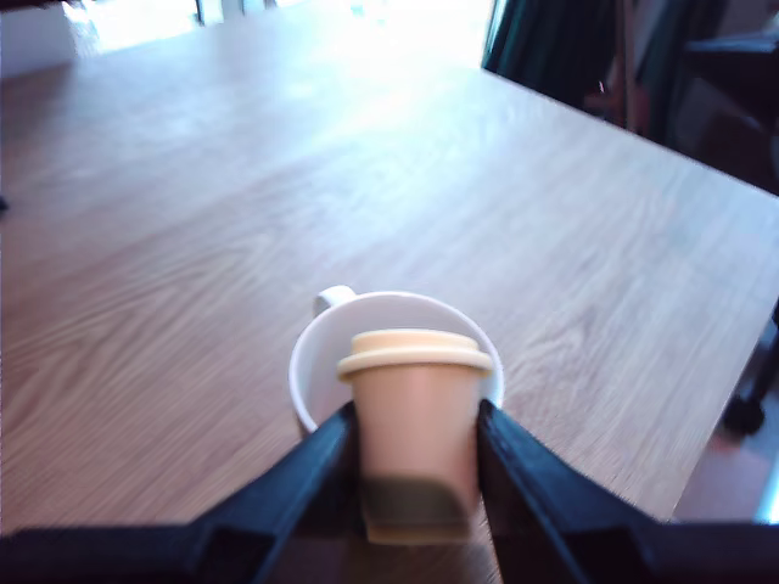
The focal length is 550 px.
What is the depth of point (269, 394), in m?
0.287
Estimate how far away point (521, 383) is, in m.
0.305
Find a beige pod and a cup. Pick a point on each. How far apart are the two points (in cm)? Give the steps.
Beige pod: pixel (415, 377), depth ≈ 11.2 cm
Cup: pixel (345, 313), depth ≈ 23.1 cm
Gap in the image plane ≈ 2.5 cm
Depth gap = 23.1 - 11.2 = 11.9 cm
Total distance = √(gap in the image plane² + depth gap²) = √(2.5² + 11.9²) = 12.2 cm
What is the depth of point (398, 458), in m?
0.111
